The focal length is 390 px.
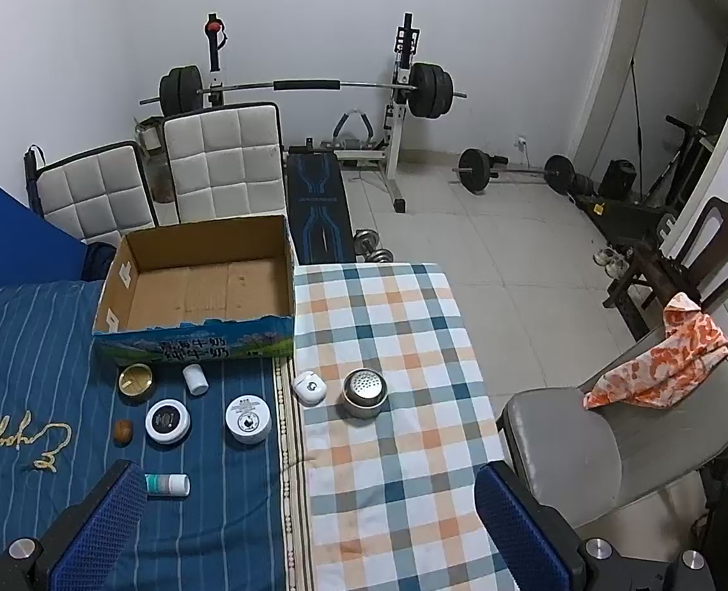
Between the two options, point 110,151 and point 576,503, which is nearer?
point 576,503

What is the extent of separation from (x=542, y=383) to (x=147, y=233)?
153.2 centimetres

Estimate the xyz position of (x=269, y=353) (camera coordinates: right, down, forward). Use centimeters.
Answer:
(-15.5, 9.5, 62.7)

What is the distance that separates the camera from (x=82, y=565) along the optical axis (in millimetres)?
56

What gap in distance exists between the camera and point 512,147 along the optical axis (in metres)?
2.567

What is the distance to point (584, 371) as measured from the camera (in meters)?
1.593

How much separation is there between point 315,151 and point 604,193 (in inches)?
91.55

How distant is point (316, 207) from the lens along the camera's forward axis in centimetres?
183.8

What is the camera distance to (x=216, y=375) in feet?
1.971

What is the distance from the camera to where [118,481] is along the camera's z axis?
8.3 cm

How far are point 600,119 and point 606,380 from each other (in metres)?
2.338

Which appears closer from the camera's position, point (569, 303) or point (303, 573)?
point (303, 573)

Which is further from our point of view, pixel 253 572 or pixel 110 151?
pixel 110 151

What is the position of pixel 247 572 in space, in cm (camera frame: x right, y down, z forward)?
(-14.5, 36.2, 40.6)

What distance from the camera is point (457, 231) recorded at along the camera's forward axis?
2120 mm

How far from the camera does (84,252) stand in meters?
1.014

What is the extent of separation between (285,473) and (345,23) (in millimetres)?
2168

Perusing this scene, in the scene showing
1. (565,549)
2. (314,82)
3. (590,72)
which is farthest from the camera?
(590,72)

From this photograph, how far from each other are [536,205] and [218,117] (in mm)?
2126

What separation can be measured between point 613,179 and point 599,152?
0.244 metres

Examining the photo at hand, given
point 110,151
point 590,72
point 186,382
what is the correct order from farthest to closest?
point 590,72, point 110,151, point 186,382

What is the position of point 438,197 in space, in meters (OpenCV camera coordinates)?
(0.463, -0.602, 2.328)

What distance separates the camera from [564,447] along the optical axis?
87.0 centimetres
